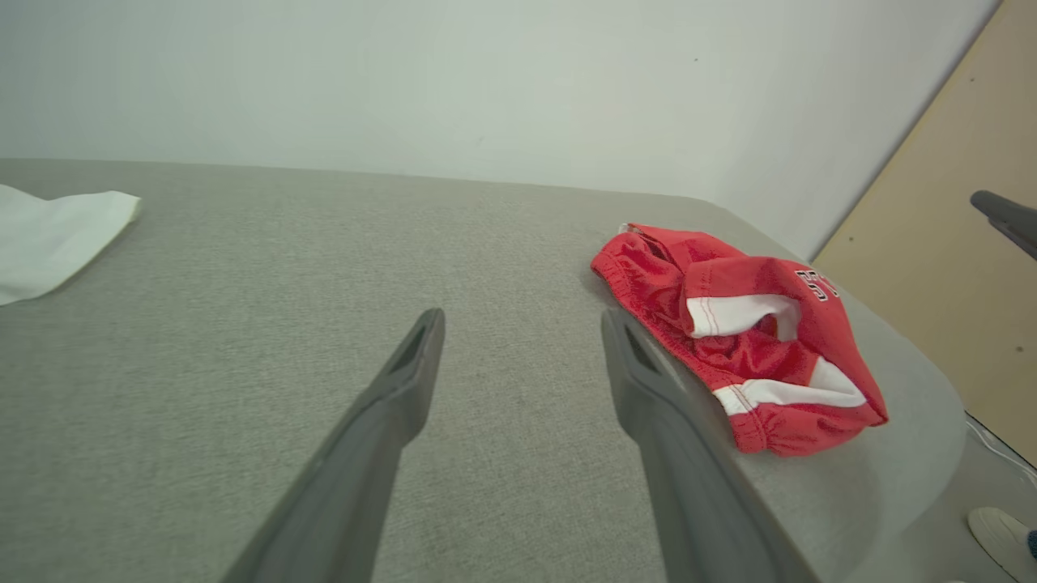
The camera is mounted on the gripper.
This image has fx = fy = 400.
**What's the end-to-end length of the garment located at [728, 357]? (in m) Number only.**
0.189

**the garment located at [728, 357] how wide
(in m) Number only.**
0.107

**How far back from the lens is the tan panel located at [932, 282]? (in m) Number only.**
1.043

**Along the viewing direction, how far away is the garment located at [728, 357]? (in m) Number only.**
0.278

